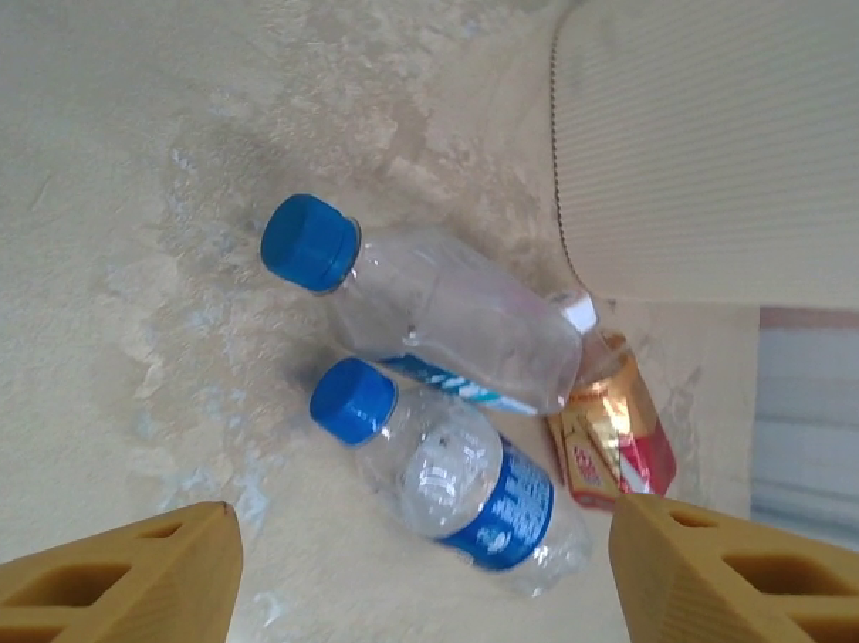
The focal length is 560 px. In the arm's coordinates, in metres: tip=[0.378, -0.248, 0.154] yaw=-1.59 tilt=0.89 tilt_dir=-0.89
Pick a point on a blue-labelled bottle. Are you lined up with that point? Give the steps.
Blue-labelled bottle: at (426, 308)
Where the gripper would land if it went straight down: (155, 437)
Error right in the picture ≈ 0.074 m
Error up in the picture ≈ 0.046 m
Picture right, in the arm's axes = (cos(yaw), sin(yaw)) = (cos(-1.59), sin(-1.59)) = (-0.019, -1.000)
Picture up, in the arm's axes = (-sin(yaw), cos(yaw)) = (1.000, -0.019)
Move = error right · picture right + error up · picture up = 0.074 · (-0.019, -1.000) + 0.046 · (1.000, -0.019) = (0.045, -0.075) m
Target = tip + move = (0.378, -0.248) + (0.045, -0.075) = (0.423, -0.323) m
Length of the move = √(0.045² + (-0.075)²) = 0.087 m
Lined up (within 0.02 m)? 0.087 ≥ 0.02, so no
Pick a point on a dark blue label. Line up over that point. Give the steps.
Dark blue label: at (501, 537)
Where the gripper would land if it went straight down: (155, 437)
Error right in the picture ≈ 0.121 m
Error up in the picture ≈ -0.046 m
Picture right, in the arm's axes = (cos(yaw), sin(yaw)) = (cos(-1.59), sin(-1.59)) = (-0.019, -1.000)
Picture up, in the arm's axes = (-sin(yaw), cos(yaw)) = (1.000, -0.019)
Move = error right · picture right + error up · picture up = 0.121 · (-0.019, -1.000) + (-0.046) · (1.000, -0.019) = (-0.048, -0.120) m
Target = tip + move = (0.378, -0.248) + (-0.048, -0.120) = (0.330, -0.368) m
Length of the move = √((-0.048)² + (-0.120)²) = 0.129 m
Lined up already (within 0.02 m)? 0.129 ≥ 0.02, so no
